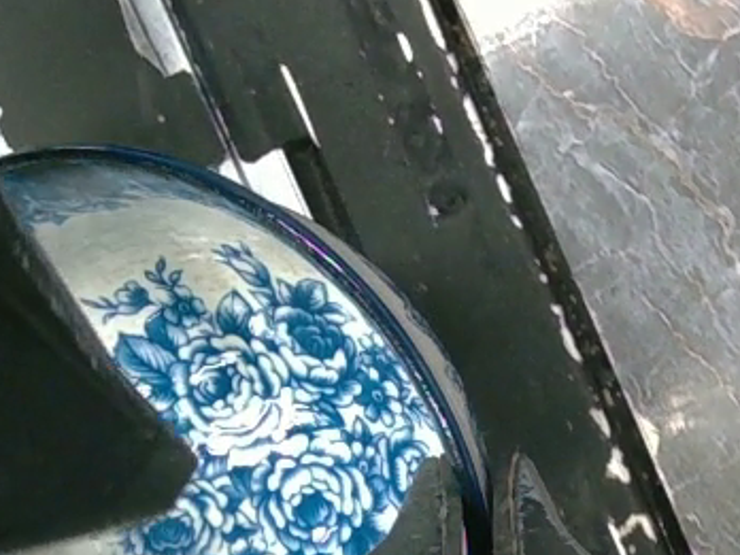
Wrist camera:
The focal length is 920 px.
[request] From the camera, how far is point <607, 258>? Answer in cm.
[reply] I'd say 22.0 cm.
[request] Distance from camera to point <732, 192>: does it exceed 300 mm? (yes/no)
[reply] no
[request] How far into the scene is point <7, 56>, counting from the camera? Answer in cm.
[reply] Somewhere near 25.1 cm.
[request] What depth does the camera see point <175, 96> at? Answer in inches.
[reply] It's about 9.5 in away.
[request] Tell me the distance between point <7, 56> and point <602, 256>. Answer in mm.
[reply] About 158 mm apart.
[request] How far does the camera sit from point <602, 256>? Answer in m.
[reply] I'd estimate 0.220 m.
